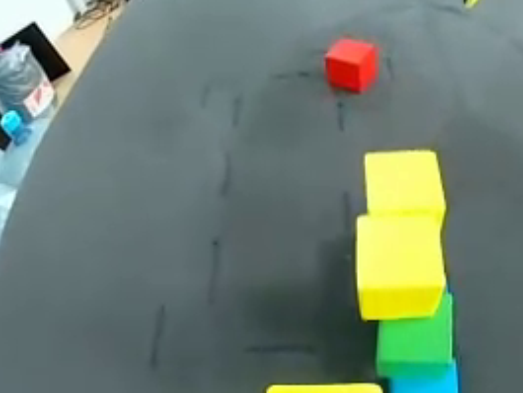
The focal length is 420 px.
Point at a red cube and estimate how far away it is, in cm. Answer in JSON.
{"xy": [354, 58], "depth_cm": 29.8}
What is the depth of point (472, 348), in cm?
21.2
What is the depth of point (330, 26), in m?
0.376
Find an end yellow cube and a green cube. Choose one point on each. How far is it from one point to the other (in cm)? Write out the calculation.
End yellow cube: pixel (403, 180), depth ≈ 16.0 cm
Green cube: pixel (415, 348), depth ≈ 15.7 cm
Difference in the image plane ≈ 6.6 cm
Depth difference = 16.0 - 15.7 = 0.3 cm
Total distance = √(difference in the image plane² + depth difference²) = √(6.6² + 0.3²) = 6.6 cm
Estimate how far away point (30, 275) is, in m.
0.265
